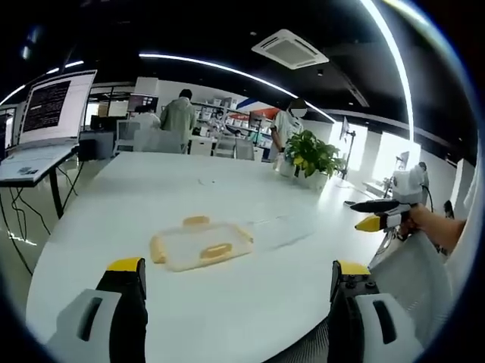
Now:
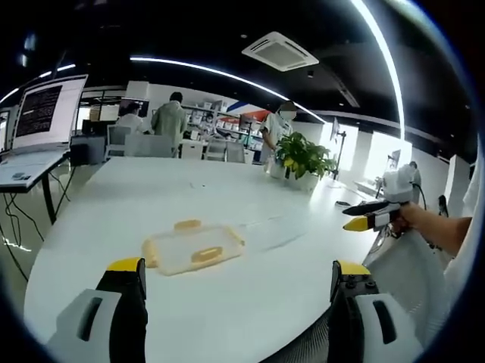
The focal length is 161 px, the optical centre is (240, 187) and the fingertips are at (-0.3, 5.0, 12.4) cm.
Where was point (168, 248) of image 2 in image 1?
[176, 244]
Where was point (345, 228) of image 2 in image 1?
[357, 228]
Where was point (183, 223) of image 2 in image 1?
[191, 219]
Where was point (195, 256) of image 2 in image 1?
[203, 253]
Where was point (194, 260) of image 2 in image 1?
[202, 256]
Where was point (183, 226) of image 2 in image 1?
[191, 222]
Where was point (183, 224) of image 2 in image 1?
[191, 220]
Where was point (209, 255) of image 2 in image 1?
[218, 251]
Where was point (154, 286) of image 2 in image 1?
[157, 285]
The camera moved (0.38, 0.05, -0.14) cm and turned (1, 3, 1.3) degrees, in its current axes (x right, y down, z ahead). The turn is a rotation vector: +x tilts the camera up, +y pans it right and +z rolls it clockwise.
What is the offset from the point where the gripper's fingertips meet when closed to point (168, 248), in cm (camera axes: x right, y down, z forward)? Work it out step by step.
Same point in image 1: (176, 244)
Lens distortion: too large to triangulate
Estimated depth ≈ 27.1 cm
Right of the camera ≈ -13.8 cm
Down from the camera ≈ 11.8 cm
From the fingertips = (right, down, depth) - fingertips = (-13.8, 11.8, 27.1) - (-0.3, 5.0, 12.4) = (-13.5, 6.8, 14.7) cm
Between the fingers? no
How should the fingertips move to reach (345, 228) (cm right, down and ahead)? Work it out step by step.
Same point in image 1: (357, 228)
Lens distortion: too large to triangulate
Estimated depth ≈ 23.9 cm
Right of the camera ≈ 19.2 cm
Down from the camera ≈ 7.6 cm
From the fingertips = (right, down, depth) - fingertips = (19.2, 7.6, 23.9) - (-0.3, 5.0, 12.4) = (19.5, 2.6, 11.5) cm
Between the fingers? no
